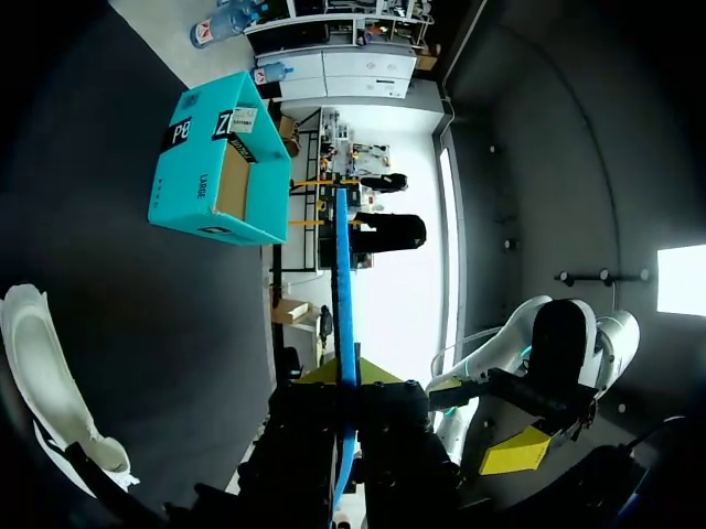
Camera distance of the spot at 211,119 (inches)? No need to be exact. The camera is 11 inches from the spot at 211,119.
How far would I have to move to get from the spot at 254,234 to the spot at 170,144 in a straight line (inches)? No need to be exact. roughly 11 inches
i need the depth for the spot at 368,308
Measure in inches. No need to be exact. The depth is 125 inches.
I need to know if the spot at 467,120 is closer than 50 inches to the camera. No
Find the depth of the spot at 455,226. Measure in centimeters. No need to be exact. Its depth is about 289 centimeters.
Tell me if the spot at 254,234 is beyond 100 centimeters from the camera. No
